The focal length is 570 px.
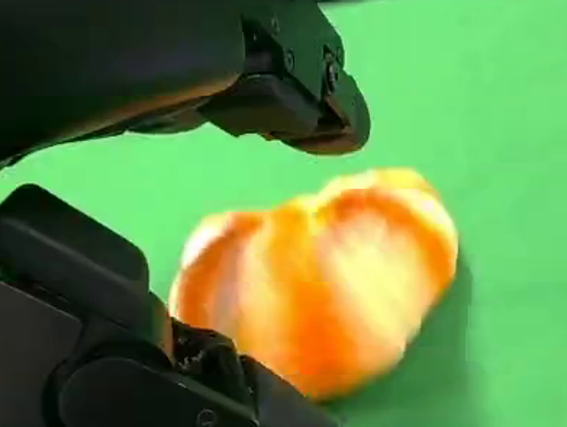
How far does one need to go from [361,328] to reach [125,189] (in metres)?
0.24

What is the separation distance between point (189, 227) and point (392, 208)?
0.478ft

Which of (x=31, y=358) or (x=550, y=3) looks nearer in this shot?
(x=31, y=358)

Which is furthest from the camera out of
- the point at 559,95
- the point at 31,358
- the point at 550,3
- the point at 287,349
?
the point at 550,3

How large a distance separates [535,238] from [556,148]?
63mm

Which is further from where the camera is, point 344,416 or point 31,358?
point 344,416

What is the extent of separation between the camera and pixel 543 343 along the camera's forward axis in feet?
0.62

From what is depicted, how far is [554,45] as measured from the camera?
0.34m

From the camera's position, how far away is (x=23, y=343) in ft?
0.26

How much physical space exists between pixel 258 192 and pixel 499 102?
0.14 meters

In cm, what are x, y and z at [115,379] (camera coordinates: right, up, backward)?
(-2.5, -2.4, -8.2)

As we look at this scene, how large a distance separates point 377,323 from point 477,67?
0.23m

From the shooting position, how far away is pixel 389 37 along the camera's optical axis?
1.407ft

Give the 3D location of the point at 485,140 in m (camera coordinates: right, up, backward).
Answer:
(0.100, 0.036, -0.291)

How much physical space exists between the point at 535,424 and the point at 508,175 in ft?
0.42

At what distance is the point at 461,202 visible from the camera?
258mm

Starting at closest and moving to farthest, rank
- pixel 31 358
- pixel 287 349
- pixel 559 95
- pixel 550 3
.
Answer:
pixel 31 358 → pixel 287 349 → pixel 559 95 → pixel 550 3

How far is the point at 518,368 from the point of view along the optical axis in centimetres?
18.4

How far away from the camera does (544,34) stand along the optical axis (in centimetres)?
36.0

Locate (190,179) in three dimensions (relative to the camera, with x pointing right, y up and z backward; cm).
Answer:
(-5.8, 2.1, -35.3)

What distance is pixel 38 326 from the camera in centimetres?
7.9

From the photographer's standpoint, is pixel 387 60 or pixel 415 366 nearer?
pixel 415 366

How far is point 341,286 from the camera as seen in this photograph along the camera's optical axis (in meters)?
0.17
